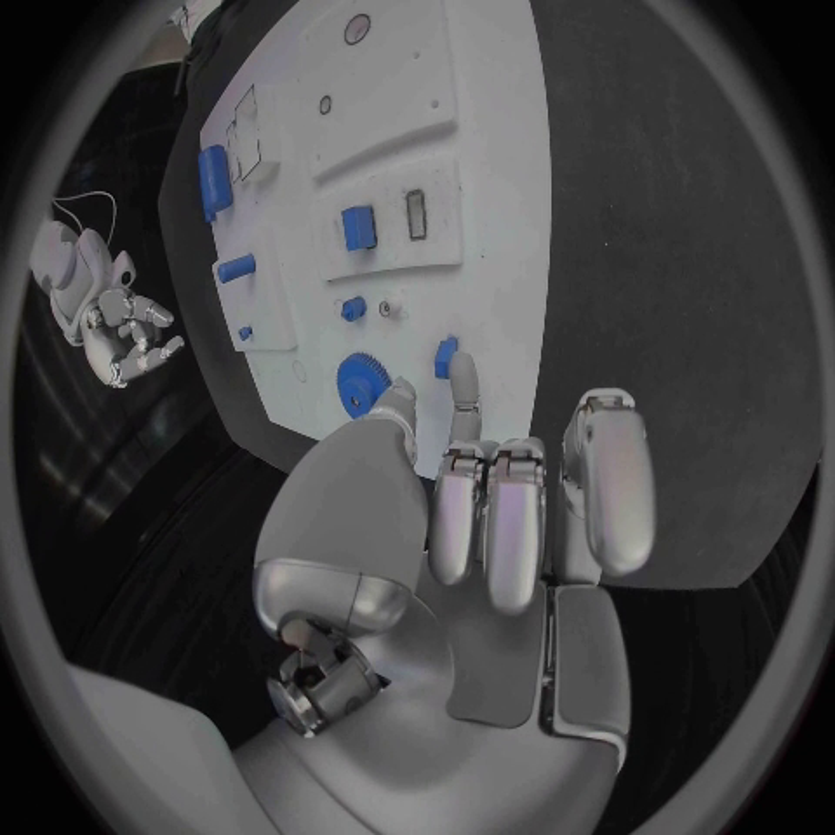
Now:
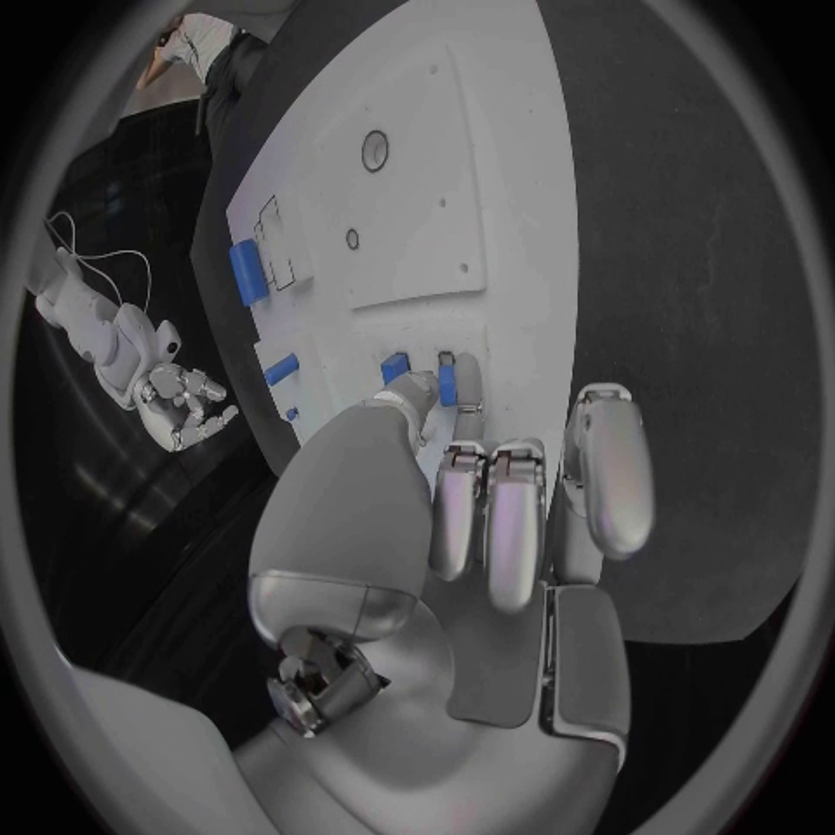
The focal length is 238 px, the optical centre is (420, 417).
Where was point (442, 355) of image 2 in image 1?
[410, 195]
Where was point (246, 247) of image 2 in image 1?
[215, 152]
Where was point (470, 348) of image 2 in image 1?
[440, 180]
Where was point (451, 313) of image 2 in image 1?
[420, 156]
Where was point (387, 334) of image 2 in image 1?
[351, 190]
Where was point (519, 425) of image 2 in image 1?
[497, 272]
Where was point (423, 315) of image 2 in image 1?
[391, 165]
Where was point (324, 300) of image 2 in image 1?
[289, 183]
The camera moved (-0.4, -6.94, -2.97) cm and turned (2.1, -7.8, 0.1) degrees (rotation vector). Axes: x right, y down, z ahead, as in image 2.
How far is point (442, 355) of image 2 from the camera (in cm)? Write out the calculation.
In image 1: (410, 195)
Lens distortion: too large to triangulate
Estimated depth ≈ 15.1 cm
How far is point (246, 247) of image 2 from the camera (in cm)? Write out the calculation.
In image 1: (215, 152)
Lens distortion: too large to triangulate
Estimated depth ≈ 19.9 cm
